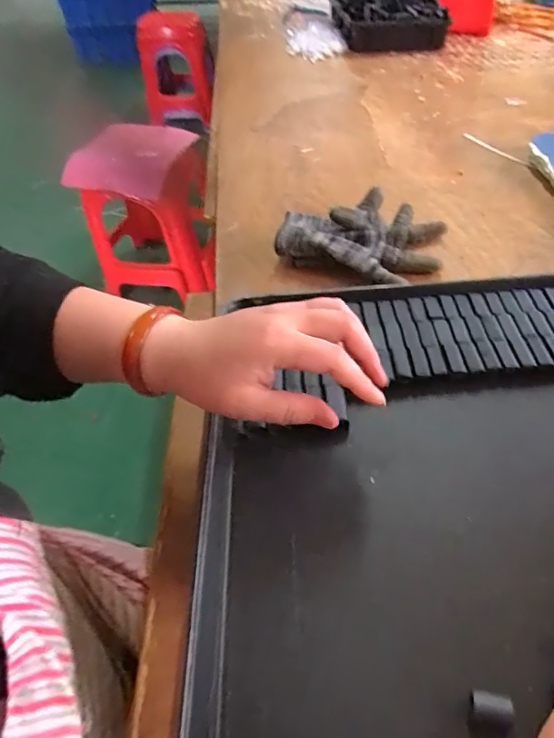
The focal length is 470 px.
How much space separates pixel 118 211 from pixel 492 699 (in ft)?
6.62

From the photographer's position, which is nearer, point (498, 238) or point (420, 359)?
point (420, 359)

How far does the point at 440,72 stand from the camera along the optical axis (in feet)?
3.05

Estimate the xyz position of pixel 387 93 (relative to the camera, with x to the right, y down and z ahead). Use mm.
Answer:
(222, -550, 865)

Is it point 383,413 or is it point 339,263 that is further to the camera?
point 339,263

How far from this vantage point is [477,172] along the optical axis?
24.29 inches

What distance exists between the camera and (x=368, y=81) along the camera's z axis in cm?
88.8

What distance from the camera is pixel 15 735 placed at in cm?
21.2

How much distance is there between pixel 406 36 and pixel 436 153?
59.7cm

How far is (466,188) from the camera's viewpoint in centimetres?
59.3

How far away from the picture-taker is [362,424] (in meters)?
0.36

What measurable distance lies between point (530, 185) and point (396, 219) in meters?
0.22

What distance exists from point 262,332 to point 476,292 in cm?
25.1

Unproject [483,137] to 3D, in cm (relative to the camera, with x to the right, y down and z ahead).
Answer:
(33.5, -37.6, 68.7)

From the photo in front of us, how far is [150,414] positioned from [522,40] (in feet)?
4.63

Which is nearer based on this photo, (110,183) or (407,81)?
(407,81)

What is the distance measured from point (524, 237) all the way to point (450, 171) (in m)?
0.17

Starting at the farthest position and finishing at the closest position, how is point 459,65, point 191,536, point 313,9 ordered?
1. point 313,9
2. point 459,65
3. point 191,536

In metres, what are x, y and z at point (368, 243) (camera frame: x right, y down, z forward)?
(0.100, -0.136, 0.477)

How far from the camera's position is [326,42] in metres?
1.06

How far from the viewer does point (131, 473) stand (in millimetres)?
1371

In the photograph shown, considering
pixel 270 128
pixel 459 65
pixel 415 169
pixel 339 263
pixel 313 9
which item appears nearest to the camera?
pixel 339 263

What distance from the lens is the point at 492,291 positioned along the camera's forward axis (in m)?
0.42
